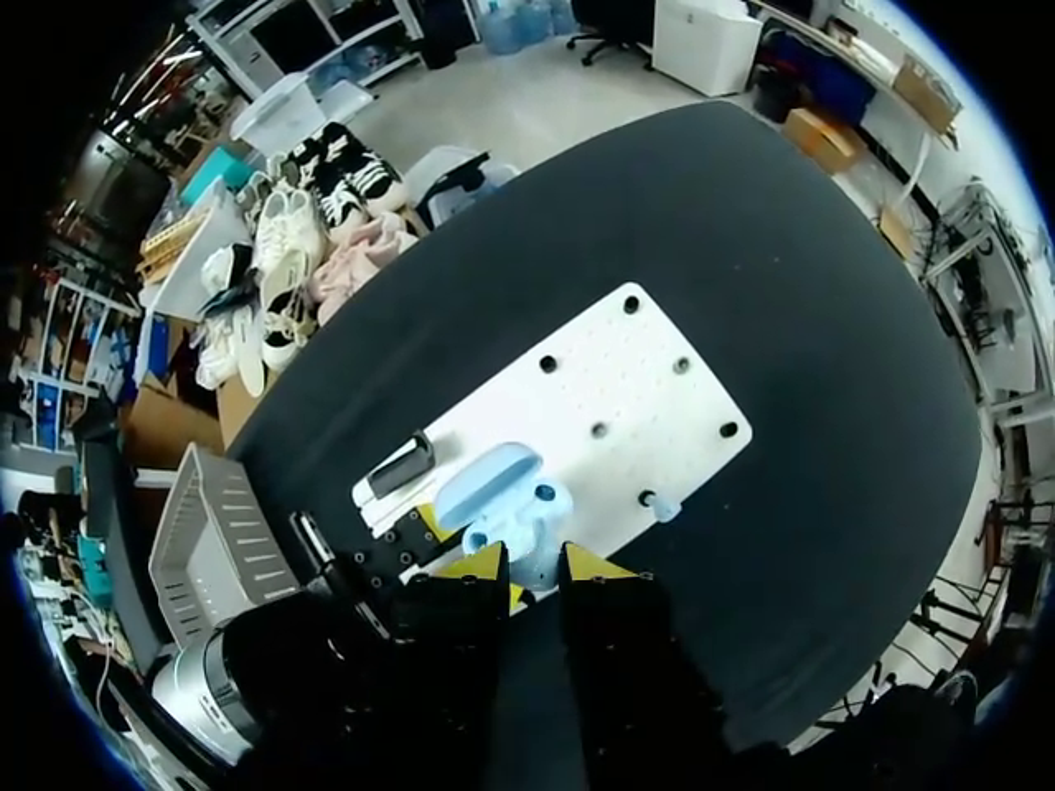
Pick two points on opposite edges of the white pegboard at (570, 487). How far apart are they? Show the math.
True size: about 15.9 cm
Endpoints: (488, 380), (617, 549)
Size in the image = sqrt((617 - 488)^2 + (549 - 380)^2) = 213 px
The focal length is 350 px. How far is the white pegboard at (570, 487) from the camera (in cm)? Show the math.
Distance = focal length * true size / size in the image = 350 * 15.9 / 213 = 26.1 cm
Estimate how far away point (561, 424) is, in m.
0.252
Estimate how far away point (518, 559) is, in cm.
11.4
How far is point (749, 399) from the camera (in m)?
0.242
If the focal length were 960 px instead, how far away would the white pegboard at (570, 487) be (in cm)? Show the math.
Distance = focal length * true size / size in the image = 960 * 15.9 / 213 = 71.7 cm
